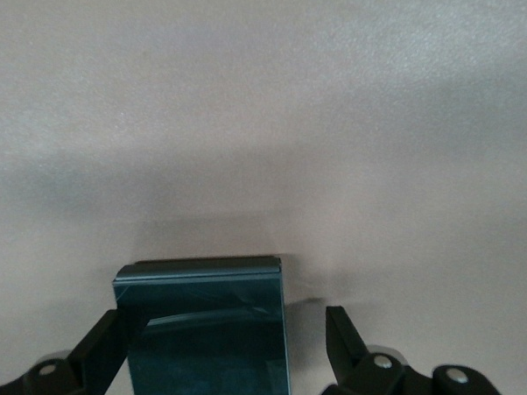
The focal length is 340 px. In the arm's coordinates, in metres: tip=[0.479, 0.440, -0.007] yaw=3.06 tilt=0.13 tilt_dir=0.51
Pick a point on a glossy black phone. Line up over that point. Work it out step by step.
Glossy black phone: pixel (199, 329)
Where the gripper would land: (226, 313)
Offset right in the picture ≈ -0.007 m
Offset up in the picture ≈ 0.005 m, ignoring height (the point only appears below the landing spot because of the viewpoint)
Picture right, in the arm's axes = (cos(yaw), sin(yaw)) = (cos(3.06), sin(3.06)) = (-0.997, 0.082)
Picture up, in the arm's axes = (-sin(yaw), cos(yaw)) = (-0.082, -0.997)
Move = offset right × picture right + offset up × picture up = -0.007 × (-0.997, 0.082) + 0.005 × (-0.082, -0.997) = (0.007, -0.006) m
Target = tip + move = (0.479, 0.440) + (0.007, -0.006) = (0.486, 0.434) m
Distance to move = √(0.007² + (-0.006)²) = 0.009 m
Lined up before moving (within 0.02 m)? 0.009 < 0.02, so yes
